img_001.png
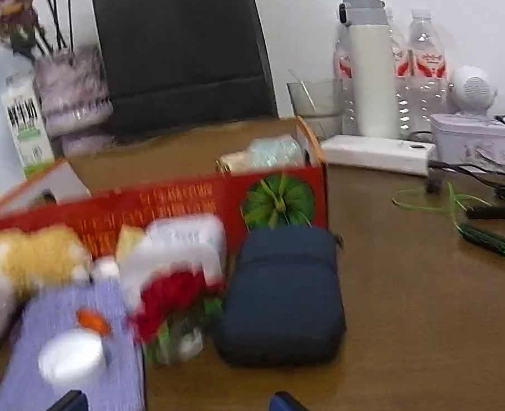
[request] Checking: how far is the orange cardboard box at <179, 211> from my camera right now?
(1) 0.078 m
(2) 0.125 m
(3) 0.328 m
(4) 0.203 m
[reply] 3
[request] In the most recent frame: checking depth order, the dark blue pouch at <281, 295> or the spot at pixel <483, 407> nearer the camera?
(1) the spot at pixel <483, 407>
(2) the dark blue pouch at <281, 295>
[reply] 1
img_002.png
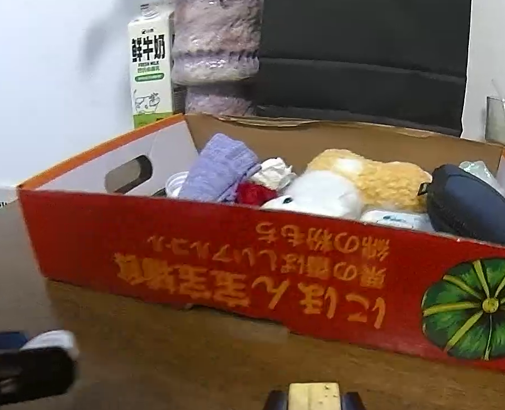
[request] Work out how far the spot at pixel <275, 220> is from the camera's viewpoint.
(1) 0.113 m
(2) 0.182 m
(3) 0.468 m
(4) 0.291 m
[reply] 2
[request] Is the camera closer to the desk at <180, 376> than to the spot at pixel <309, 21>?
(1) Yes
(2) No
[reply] 1
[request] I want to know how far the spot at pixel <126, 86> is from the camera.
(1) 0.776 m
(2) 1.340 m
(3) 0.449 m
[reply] 1
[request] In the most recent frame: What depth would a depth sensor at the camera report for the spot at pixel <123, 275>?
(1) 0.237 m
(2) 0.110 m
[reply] 1
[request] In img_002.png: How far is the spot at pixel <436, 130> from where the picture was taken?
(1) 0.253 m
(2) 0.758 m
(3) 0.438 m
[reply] 3
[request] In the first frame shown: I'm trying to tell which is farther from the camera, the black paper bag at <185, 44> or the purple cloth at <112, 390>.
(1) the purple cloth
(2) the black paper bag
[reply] 2
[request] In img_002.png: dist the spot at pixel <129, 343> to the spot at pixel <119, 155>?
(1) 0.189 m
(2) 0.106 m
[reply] 1
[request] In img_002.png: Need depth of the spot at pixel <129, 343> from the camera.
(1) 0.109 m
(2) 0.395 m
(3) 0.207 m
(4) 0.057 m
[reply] 3
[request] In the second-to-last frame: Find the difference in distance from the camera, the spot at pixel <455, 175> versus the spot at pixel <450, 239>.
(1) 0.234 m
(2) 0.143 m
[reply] 2
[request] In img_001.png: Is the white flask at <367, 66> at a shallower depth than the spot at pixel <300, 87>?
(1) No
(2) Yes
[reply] 2
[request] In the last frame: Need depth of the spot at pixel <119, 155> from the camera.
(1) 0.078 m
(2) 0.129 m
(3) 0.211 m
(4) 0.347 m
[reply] 4
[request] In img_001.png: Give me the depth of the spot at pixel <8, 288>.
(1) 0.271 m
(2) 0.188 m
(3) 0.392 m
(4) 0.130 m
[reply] 1
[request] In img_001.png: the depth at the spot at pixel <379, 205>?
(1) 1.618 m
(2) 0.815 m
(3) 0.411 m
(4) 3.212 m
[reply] 3
